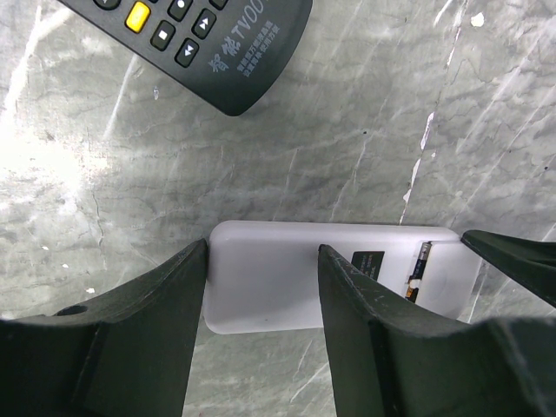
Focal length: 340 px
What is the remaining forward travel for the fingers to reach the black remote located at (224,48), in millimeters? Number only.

23

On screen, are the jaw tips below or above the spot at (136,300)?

above

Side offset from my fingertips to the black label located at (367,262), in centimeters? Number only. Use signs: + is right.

4.9

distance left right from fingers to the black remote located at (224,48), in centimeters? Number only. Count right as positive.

-1.0

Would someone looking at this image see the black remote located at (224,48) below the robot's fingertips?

no

